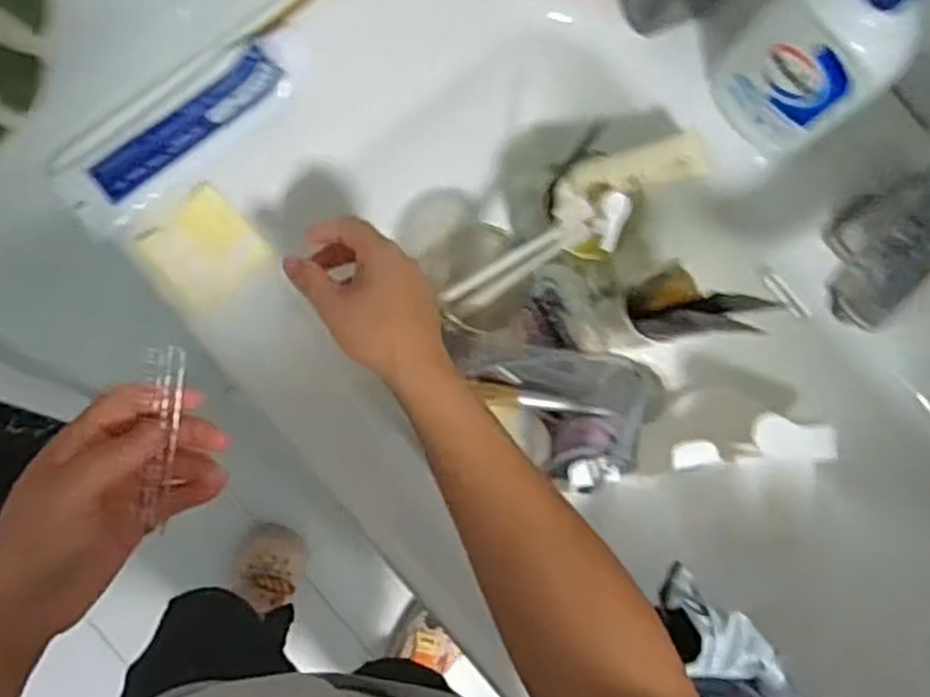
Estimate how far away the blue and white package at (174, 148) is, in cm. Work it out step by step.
Edges: (69, 207), (295, 49)
Actual size ≈ 18.5 cm
Size in the image = √((295 - 69)² + (207 - 49)²) = 276 px
Focal length ≈ 800 px
Distance = focal length × actual size / size in the image = 800 × 18.5 / 276 = 53.6 cm
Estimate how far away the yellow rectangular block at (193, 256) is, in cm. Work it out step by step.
Edges: (154, 284), (247, 218)
Actual size ≈ 7.8 cm
Size in the image = √((247 - 154)² + (284 - 218)²) = 114 px
Distance = focal length × actual size / size in the image = 800 × 7.8 / 114 = 54.7 cm
